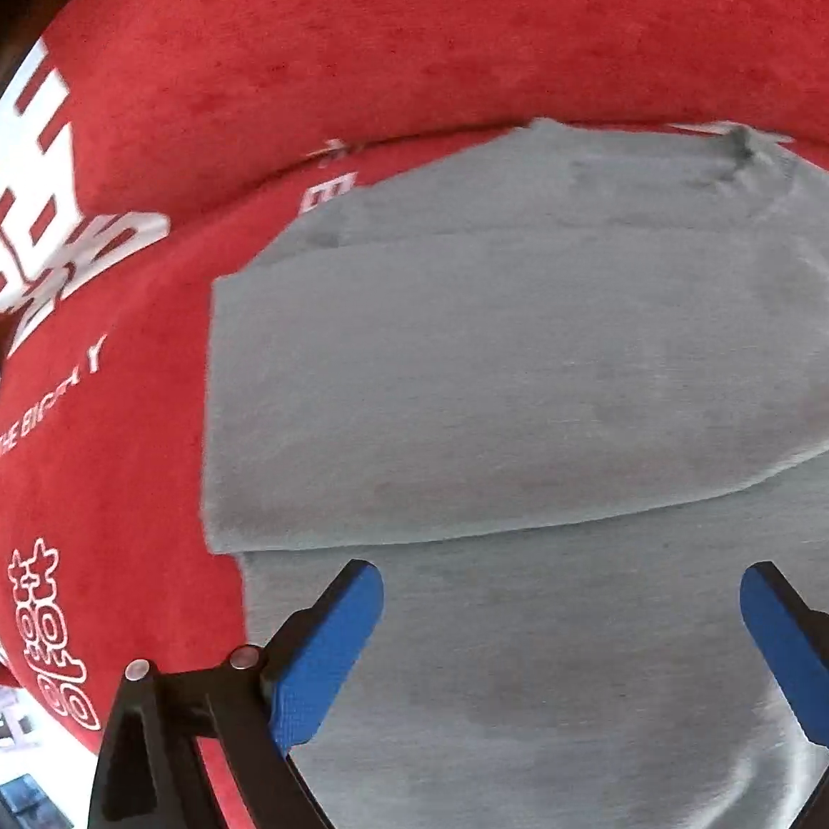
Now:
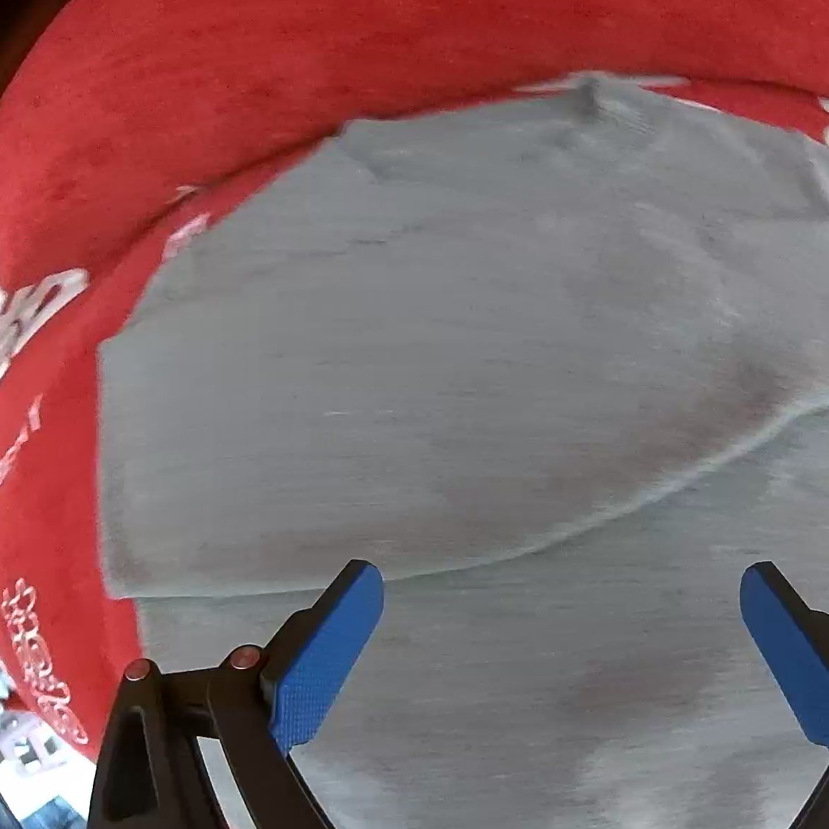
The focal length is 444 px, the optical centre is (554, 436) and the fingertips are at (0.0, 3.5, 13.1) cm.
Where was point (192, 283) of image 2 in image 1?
[360, 230]
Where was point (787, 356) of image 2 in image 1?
out of view
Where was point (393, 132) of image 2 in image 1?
[579, 136]
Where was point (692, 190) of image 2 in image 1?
[819, 230]
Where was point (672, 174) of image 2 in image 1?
[805, 216]
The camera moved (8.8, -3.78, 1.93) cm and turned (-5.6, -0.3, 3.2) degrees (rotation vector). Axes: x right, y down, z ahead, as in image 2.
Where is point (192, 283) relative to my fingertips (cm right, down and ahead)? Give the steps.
Same point in image 1: (360, 230)
Lens distortion: too large to triangulate
Depth by eye ≈ 16.2 cm
Right of the camera ≈ -18.8 cm
Down from the camera ≈ -8.0 cm
From the fingertips = (right, down, depth) - fingertips = (-18.8, -8.0, 16.2) - (0.0, 3.5, 13.1) = (-18.8, -11.5, 3.1) cm
If I closed now, would that point be between the fingertips? no
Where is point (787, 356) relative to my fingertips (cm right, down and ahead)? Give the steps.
Same point in image 1: out of view, so can't triangulate
Depth by eye ≈ 16.6 cm
Right of the camera ≈ 9.8 cm
Down from the camera ≈ -3.4 cm
From the fingertips = (right, down, depth) - fingertips = (9.8, -3.4, 16.6) - (0.0, 3.5, 13.1) = (9.8, -6.9, 3.5) cm
If I closed now, would that point be between the fingertips? no
